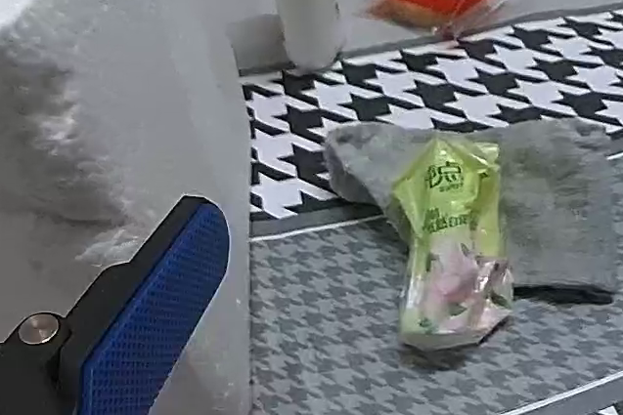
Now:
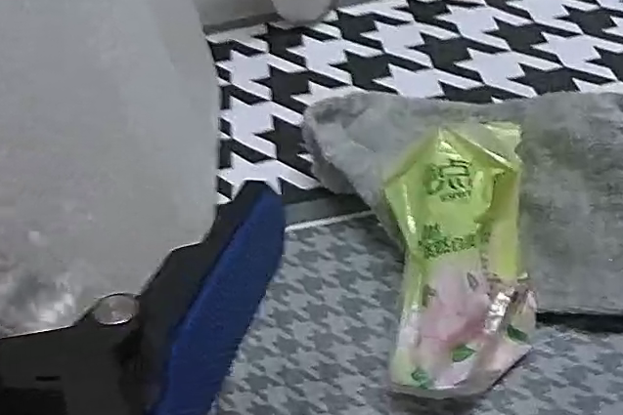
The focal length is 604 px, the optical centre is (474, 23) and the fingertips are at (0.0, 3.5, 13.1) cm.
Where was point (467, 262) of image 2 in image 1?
[461, 235]
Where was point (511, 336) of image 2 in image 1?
[495, 301]
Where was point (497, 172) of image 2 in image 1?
[482, 172]
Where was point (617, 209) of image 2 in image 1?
[575, 205]
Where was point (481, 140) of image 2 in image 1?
[470, 150]
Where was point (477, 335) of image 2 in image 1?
[469, 295]
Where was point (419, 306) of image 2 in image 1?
[423, 274]
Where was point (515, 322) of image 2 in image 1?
[497, 289]
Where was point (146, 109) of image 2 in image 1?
[207, 126]
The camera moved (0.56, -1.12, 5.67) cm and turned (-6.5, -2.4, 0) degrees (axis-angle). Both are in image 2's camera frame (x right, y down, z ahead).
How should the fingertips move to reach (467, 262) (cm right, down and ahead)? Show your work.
Same point in image 1: (461, 235)
Lens distortion: significant, but it mostly cancels in the depth
Corrected for the turn = (461, 235) rotated by (6.5, 2.4, 0) degrees = (486, 161)
Disparity in y = 161 - 262 = -101 px
Pixels from centre = 161 - 23 = 138 px
Depth = (focal length × move down - pixels from centre × move ahead) / disparity = (604 × (-1.12) - 138 × 5.67) / (-101) = (-676.48 - 782.46) / (-101) = -1458.94 / (-101) = 14.4 cm
Right of the camera ≈ -0.2 cm
Down from the camera ≈ 6.1 cm
From the fingertips = (right, down, depth) - fingertips = (-0.2, 6.1, 14.4) - (0.0, 3.5, 13.1) = (-0.2, 2.6, 1.3) cm
Is that point where the fingertips would close? no
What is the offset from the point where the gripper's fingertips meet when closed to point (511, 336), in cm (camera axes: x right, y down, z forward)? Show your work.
Same point in image 1: (495, 301)
Lens distortion: significant, but it mostly cancels in the depth
Corrected for the turn = (495, 301) rotated by (6.5, 2.4, 0) degrees = (519, 222)
Disparity in y = 222 - 336 = -114 px
Pixels from centre = 222 - 23 = 199 px
Depth = (focal length × move down - pixels from centre × move ahead) / disparity = (604 × (-1.12) - 199 × 5.67) / (-114) = (-676.48 - 1128.33) / (-114) = -1804.81 / (-114) = 15.8 cm
Right of the camera ≈ 1.1 cm
Down from the camera ≈ 9.0 cm
From the fingertips = (right, down, depth) - fingertips = (1.1, 9.0, 15.8) - (0.0, 3.5, 13.1) = (1.1, 5.5, 2.7) cm
Is that point where the fingertips would close? no
